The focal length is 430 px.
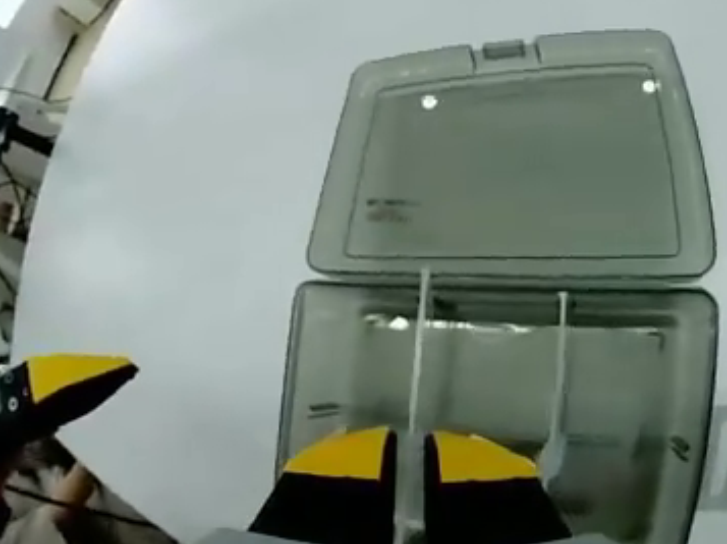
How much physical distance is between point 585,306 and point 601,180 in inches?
1.98

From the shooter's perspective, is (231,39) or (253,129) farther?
(231,39)

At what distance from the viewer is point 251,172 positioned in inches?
11.05

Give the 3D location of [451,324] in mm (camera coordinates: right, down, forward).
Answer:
(39, 24, 190)

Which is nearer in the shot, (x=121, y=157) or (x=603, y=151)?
(x=603, y=151)

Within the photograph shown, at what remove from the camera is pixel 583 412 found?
0.505 ft

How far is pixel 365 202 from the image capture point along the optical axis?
195mm

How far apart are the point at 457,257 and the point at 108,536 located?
89.0 cm

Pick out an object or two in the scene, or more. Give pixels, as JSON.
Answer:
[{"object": "clear divider", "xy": [418, 335]}]

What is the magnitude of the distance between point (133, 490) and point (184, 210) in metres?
0.235

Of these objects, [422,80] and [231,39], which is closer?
[422,80]

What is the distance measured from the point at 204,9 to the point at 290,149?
0.284 m

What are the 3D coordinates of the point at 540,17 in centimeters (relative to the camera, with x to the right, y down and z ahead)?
(9.8, -14.4, 19.9)

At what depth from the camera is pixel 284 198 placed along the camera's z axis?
10.21 inches

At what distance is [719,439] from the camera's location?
0.307 ft

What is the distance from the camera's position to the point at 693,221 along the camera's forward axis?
0.120 metres

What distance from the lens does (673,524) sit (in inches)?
4.56

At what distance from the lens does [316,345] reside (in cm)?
18.4
